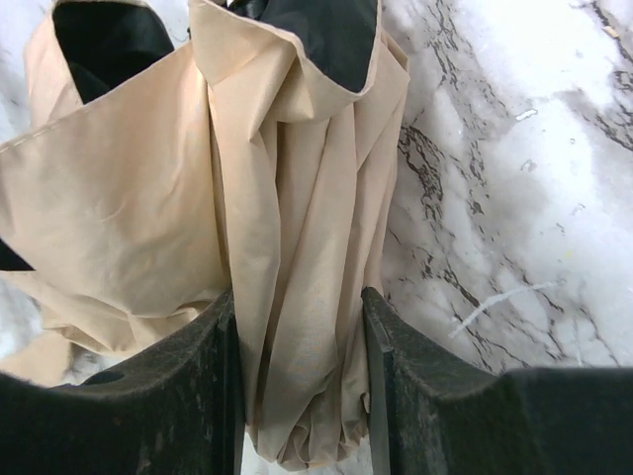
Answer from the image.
depth reading for the spot at pixel 527,48 (meters) = 0.14
camera range to the spot at pixel 64,82 (meters) = 0.11
measured depth of the spot at pixel 515,78 (meters) = 0.14
the spot at pixel 90,126 depth from viewpoint (meters) = 0.10
closer to viewer the spot at pixel 25,212 vs the spot at pixel 547,71 = spot at pixel 25,212
the spot at pixel 242,416 distance to camera (meters) = 0.11
